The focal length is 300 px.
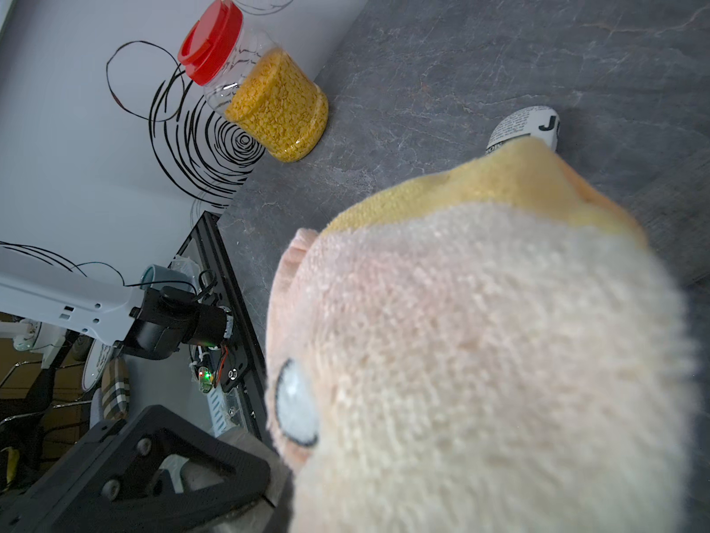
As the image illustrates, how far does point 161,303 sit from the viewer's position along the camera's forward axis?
0.402m

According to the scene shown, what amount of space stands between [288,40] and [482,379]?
27.54 inches

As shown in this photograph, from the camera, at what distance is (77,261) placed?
617mm

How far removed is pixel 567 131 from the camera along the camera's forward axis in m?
0.291

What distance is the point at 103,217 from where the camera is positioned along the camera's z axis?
593 millimetres

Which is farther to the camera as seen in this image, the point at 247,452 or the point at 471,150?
the point at 471,150

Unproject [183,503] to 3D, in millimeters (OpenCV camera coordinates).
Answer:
(-71, 91, 120)

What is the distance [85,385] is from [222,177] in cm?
65.5

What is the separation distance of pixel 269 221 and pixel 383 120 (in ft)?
0.832

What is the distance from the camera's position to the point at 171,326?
40.4 centimetres

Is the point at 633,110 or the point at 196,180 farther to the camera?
the point at 196,180

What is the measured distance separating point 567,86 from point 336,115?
0.328 m

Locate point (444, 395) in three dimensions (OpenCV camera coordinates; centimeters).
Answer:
(1.5, 2.0, 5.0)

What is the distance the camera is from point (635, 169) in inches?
9.97

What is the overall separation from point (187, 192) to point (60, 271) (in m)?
0.348

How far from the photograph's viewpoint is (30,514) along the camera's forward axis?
106 mm

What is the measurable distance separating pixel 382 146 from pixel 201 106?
0.395 m

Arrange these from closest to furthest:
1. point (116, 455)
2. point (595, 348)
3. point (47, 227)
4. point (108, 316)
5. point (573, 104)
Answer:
point (595, 348) → point (116, 455) → point (573, 104) → point (108, 316) → point (47, 227)

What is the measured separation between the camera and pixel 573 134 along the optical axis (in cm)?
28.7

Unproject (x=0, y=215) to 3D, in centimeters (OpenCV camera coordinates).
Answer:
(-64.0, -8.6, 50.6)

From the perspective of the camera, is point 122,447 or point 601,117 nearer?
point 122,447

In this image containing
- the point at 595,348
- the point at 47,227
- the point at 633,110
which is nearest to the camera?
the point at 595,348

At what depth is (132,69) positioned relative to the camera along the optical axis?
488 millimetres
